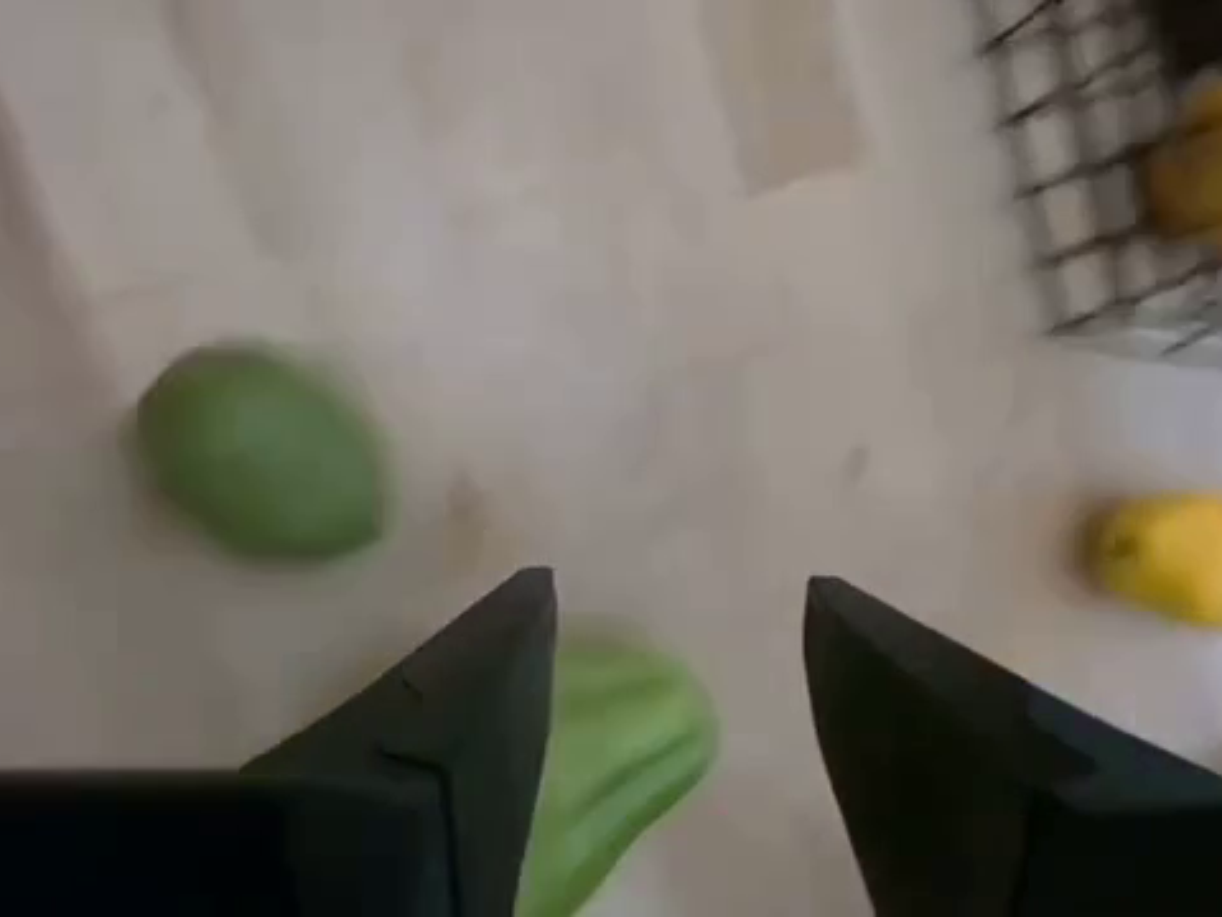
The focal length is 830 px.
- Locate the green pepper in 3D relative to the camera. Output x, y, z in mm, where the axes are x right, y down, z forward.
= [5, 63, 209]
